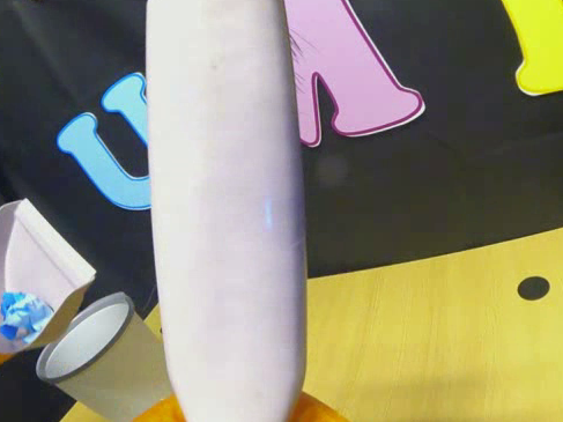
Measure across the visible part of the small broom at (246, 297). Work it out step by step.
True span ≈ 3.6 cm
Edge pixels: (160, 302), (305, 295)
Span in pixels = √((305 - 160)² + (302 - 295)²) = 145 px
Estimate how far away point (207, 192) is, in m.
0.080
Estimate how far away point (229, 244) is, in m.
0.081
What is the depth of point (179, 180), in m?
0.082
